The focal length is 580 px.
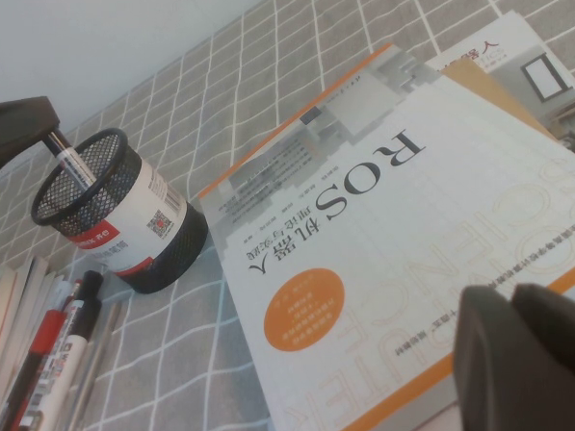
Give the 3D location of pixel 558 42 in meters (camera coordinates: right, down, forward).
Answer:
(0.173, -0.111, 0.379)

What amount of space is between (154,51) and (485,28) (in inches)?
18.27

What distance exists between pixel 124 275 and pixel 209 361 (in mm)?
113

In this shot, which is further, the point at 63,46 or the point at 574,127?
the point at 63,46

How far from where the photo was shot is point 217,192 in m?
0.435

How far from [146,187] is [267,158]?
0.089 meters

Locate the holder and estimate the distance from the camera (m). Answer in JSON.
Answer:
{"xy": [122, 214], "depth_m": 0.404}

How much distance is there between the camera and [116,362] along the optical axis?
0.429 meters

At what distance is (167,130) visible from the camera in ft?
2.119

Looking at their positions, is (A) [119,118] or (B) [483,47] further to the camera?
(A) [119,118]

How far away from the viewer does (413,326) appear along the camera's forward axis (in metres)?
0.251

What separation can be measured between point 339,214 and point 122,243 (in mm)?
171

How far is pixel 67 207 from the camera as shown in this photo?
393mm

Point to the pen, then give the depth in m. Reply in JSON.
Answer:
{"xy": [73, 165], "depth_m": 0.412}

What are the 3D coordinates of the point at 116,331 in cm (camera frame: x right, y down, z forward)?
(-13.4, 9.1, 45.3)

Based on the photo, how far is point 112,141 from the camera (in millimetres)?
431

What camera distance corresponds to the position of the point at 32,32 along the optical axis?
72.3 centimetres

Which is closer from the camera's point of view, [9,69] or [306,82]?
[306,82]

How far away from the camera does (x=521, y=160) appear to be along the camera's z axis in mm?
274
